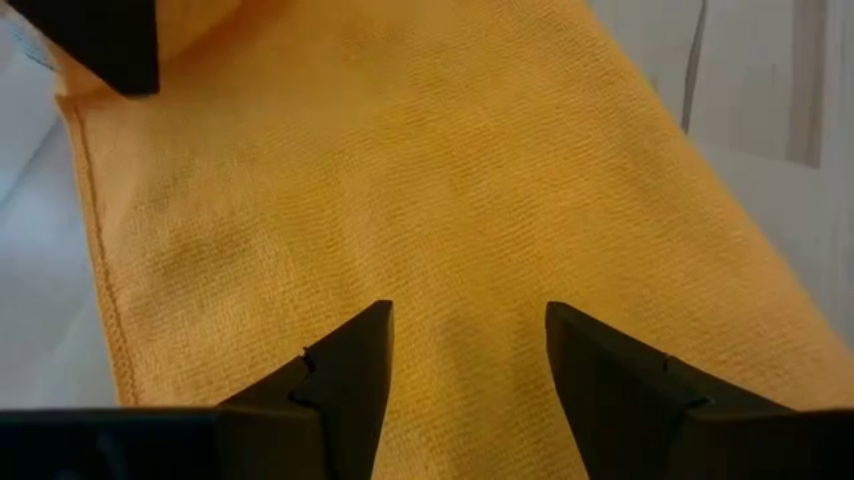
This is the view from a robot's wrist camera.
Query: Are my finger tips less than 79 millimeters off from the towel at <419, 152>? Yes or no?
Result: Yes
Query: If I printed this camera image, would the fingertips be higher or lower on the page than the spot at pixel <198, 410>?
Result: Higher
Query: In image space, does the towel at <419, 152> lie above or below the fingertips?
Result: Above
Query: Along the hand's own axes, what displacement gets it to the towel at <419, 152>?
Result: Left by 14 millimeters, up by 36 millimeters, forward by 41 millimeters
